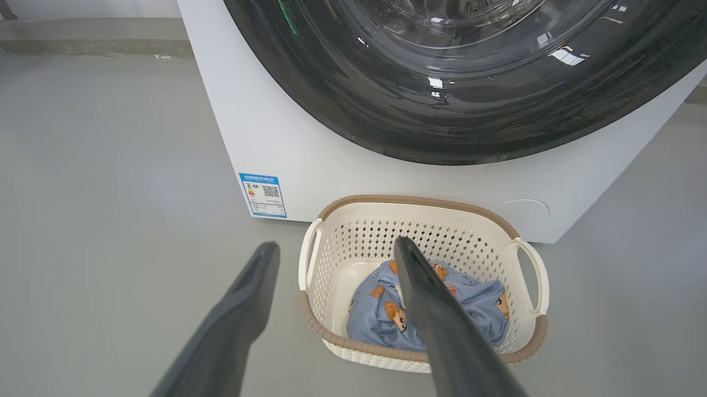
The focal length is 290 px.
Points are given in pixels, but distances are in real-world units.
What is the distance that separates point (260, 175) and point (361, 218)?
16.9cm

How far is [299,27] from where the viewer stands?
277mm

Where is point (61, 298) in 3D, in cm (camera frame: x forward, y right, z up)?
(42.7, -46.0, -15.9)

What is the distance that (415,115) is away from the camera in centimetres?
32.5

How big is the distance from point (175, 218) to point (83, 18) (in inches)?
45.23

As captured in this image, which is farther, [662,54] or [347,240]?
[347,240]

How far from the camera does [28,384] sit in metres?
0.35

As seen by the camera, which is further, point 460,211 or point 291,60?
point 460,211

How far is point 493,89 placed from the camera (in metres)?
0.31

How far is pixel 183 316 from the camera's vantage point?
426 mm

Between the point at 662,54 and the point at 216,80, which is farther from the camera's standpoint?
the point at 216,80

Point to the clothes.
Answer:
(476, 309)

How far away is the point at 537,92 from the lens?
29.9 centimetres

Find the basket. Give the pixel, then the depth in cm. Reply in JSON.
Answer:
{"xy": [421, 205], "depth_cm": 44.2}

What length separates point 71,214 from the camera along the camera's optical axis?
0.53 metres

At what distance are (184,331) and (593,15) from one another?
61.6 cm

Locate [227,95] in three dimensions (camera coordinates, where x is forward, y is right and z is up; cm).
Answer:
(35.0, -15.4, 12.5)

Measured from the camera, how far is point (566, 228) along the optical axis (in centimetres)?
49.7

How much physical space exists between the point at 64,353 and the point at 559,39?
0.73 metres
